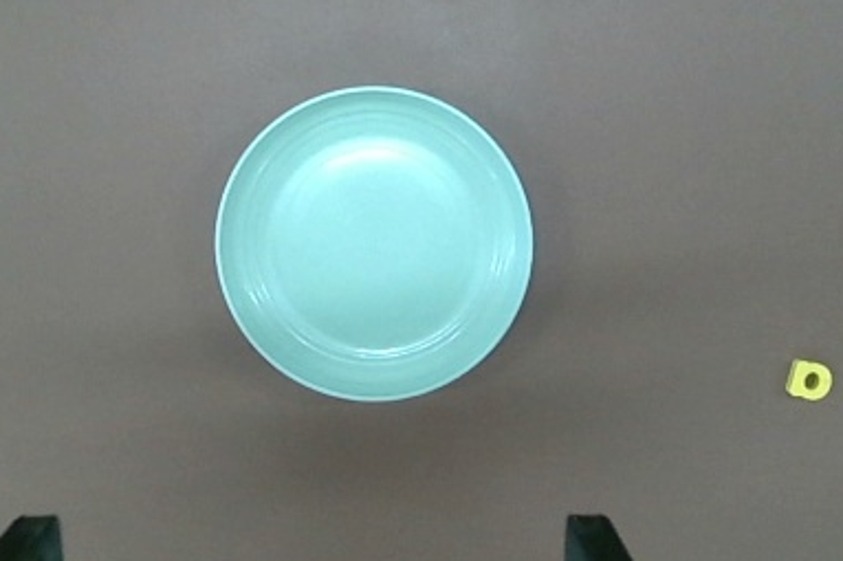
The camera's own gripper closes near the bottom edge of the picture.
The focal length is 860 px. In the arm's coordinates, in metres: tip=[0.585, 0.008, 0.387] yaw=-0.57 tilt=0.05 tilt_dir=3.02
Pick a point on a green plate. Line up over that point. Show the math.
Green plate: at (377, 245)
Where the gripper would land: (381, 243)
Gap right in the image ≈ -0.002 m
Gap up in the image ≈ 0.000 m
Image right, in the arm's axes = (cos(yaw), sin(yaw)) = (cos(-0.57), sin(-0.57)) = (0.842, -0.540)
Image up, in the arm's axes = (-sin(yaw), cos(yaw)) = (0.540, 0.842)
Move = gap right * image right + gap up * image up = -0.002 * (0.842, -0.540) + 0.000 * (0.540, 0.842) = (-0.002, 0.001) m
Target = tip + move = (0.585, 0.008) + (-0.002, 0.001) = (0.583, 0.009) m
Length of the move = sqrt((-0.002)^2 + 0.001^2) = 0.002 m
Lined up before the move (within 0.02 m)? 0.002 < 0.02, so yes
